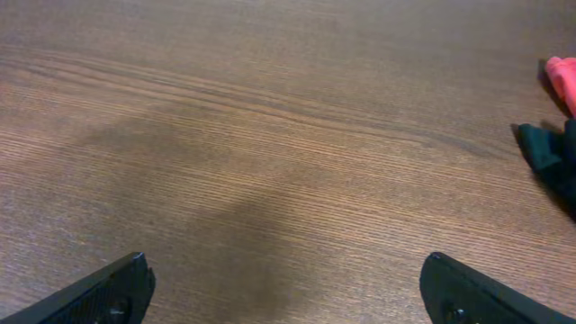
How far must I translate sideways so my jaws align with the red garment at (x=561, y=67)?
0.288 metres right to line up with the red garment at (x=561, y=67).
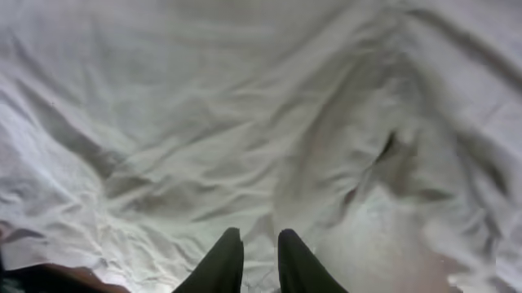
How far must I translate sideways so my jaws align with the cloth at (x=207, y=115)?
0.034 metres left to line up with the cloth at (x=207, y=115).
